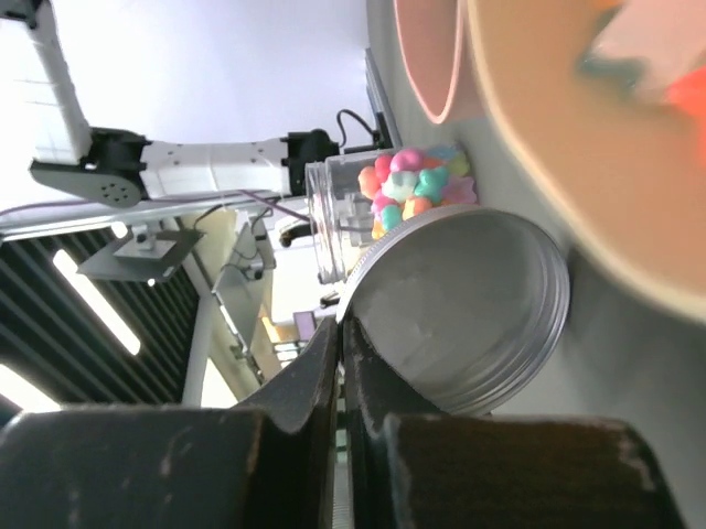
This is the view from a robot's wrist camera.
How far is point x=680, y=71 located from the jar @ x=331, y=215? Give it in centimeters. roughly 21.0 centimeters
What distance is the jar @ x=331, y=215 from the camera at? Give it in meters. The depth is 0.268 meters.
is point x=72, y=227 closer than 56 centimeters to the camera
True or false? false
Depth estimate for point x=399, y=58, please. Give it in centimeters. Somewhere near 44.1 centimeters.
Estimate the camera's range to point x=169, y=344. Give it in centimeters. 417.3 centimeters, roughly.
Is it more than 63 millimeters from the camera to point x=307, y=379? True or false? true
